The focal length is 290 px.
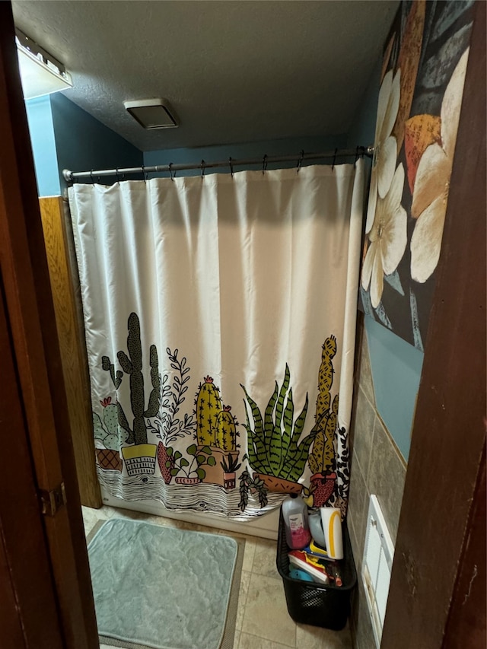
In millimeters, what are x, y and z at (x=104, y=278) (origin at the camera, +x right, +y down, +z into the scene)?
(-683, -225, 1419)

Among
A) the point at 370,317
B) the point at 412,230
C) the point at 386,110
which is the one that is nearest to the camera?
the point at 412,230

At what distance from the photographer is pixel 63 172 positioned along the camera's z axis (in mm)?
1346

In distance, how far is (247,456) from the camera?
142cm

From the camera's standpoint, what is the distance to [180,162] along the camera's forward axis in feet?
6.42

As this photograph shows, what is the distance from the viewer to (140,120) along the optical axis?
1.46m

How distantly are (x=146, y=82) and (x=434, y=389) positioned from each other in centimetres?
145

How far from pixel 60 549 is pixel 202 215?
3.81 feet

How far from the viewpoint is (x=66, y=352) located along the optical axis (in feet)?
5.01

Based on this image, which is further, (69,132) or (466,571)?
(69,132)

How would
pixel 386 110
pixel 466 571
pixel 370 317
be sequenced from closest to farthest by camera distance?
1. pixel 466 571
2. pixel 386 110
3. pixel 370 317

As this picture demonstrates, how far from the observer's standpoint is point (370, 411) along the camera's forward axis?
101cm

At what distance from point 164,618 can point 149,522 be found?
1.59 feet

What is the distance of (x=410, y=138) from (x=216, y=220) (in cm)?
77

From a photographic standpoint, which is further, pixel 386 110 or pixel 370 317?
pixel 370 317

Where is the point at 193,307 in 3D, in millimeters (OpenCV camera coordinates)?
(-232, -78, 1341)

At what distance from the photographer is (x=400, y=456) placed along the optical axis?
2.35ft

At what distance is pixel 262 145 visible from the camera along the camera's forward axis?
72.3 inches

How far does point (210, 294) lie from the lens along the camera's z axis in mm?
1298

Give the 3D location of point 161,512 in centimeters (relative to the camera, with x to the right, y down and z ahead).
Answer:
(-47, 108, 165)

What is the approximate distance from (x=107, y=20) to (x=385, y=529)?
1.65 m

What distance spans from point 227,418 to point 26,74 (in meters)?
1.60

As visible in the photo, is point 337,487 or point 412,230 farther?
point 337,487
